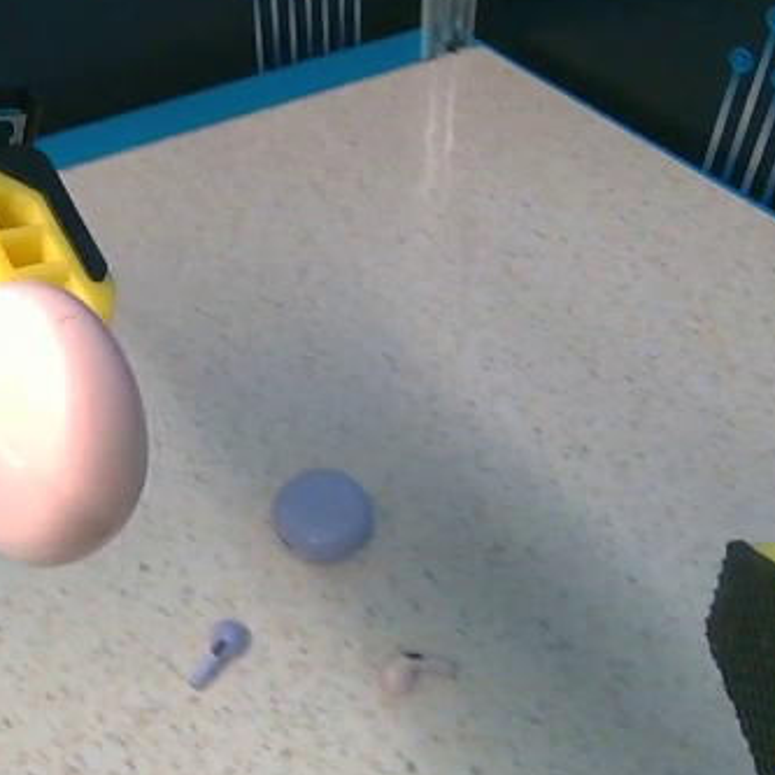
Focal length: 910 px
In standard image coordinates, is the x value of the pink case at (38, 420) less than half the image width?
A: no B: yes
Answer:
B
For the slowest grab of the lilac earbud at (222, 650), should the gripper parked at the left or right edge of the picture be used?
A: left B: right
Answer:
B
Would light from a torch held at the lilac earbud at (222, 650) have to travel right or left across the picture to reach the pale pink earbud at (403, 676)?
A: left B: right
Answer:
B
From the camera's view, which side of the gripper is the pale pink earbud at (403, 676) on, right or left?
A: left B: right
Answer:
B
